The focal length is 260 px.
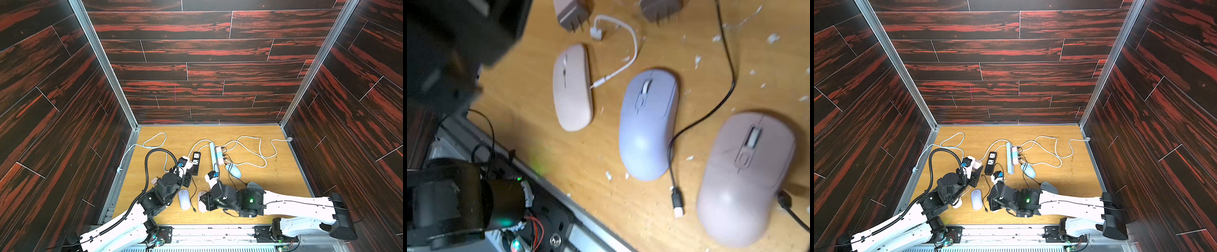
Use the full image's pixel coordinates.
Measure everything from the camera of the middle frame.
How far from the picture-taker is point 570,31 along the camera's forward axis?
37.4cm

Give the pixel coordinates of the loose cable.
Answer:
[734, 78]

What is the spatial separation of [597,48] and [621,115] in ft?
0.383

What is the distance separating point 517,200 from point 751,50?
0.315 metres

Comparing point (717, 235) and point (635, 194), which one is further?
point (635, 194)

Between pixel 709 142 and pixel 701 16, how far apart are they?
126 mm

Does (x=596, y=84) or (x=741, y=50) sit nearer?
(x=741, y=50)

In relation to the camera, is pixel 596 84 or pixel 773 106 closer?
pixel 773 106

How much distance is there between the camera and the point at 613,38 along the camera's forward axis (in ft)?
1.110

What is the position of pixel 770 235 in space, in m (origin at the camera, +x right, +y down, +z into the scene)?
(0.137, 0.086, 0.218)

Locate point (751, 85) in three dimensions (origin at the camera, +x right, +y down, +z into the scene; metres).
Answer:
(0.132, -0.035, 0.243)

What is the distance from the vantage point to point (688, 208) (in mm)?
257

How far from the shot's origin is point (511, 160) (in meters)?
0.410

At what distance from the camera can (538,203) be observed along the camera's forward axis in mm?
353

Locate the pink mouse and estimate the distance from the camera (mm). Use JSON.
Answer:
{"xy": [747, 178], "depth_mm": 202}

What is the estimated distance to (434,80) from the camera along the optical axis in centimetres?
7.6

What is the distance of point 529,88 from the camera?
417mm

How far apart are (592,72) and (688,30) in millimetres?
130

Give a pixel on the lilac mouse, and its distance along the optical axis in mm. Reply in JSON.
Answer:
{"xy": [648, 126], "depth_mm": 258}

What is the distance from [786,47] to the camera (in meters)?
0.231
